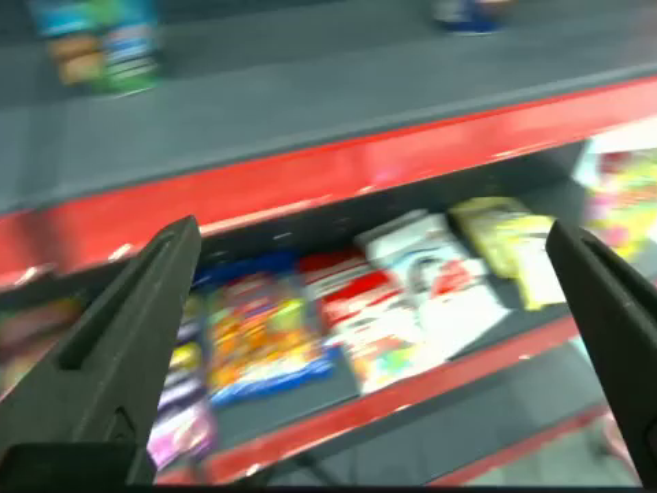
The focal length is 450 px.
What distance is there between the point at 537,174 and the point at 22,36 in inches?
33.89

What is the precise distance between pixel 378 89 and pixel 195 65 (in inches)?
7.16

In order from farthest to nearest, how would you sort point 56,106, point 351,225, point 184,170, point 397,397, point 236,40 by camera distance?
1. point 351,225
2. point 397,397
3. point 236,40
4. point 56,106
5. point 184,170

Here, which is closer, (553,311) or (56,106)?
(56,106)

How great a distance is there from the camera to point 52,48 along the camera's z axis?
1.506ft

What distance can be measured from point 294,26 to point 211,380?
1.502 feet

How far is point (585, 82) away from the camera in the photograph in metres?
0.36

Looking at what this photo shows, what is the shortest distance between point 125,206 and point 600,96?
375 millimetres

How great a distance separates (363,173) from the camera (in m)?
0.33

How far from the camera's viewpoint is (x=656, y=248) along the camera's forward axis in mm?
794

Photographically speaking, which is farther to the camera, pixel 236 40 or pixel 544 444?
pixel 544 444

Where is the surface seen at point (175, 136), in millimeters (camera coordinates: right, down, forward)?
(-109, -78, 325)

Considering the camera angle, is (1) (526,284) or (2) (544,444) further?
(2) (544,444)

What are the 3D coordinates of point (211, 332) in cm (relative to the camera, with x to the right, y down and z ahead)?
(-17.1, 12.8, 65.9)

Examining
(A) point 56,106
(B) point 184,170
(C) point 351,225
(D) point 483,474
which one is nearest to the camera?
(B) point 184,170

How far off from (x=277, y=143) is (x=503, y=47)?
0.854 ft

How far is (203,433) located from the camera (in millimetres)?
565

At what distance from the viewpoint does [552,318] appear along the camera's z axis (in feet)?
2.28

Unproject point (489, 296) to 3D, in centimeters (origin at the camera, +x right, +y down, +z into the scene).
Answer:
(25.8, 8.1, 70.0)

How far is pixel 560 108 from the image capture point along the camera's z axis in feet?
1.16

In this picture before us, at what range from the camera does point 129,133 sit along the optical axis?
331 mm

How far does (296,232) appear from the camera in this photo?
0.77 meters

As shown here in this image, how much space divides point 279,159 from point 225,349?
39.9 centimetres
